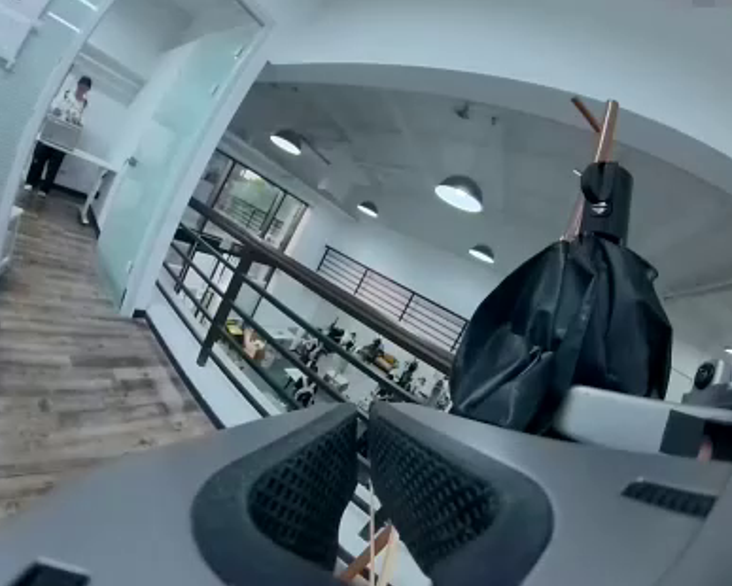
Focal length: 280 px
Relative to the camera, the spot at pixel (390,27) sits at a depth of 1.46 metres.
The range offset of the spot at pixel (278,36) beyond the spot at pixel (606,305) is 1.62 metres.
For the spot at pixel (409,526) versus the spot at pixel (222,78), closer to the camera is the spot at pixel (409,526).
